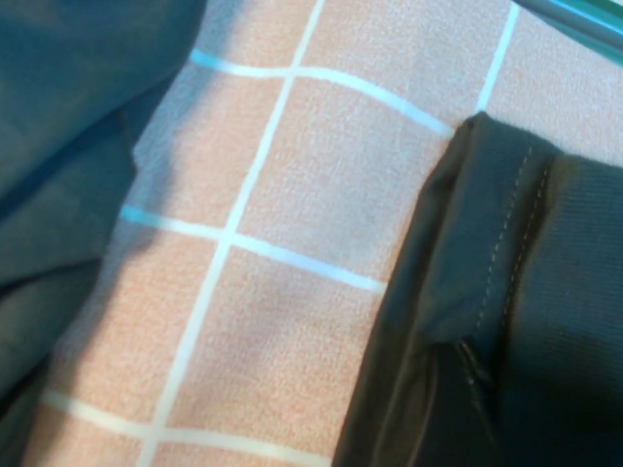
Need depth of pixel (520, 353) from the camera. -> 11.9cm or so.
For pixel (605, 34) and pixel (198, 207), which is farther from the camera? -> The farther one is pixel (605, 34).
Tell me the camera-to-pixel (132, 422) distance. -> Around 11.3cm.
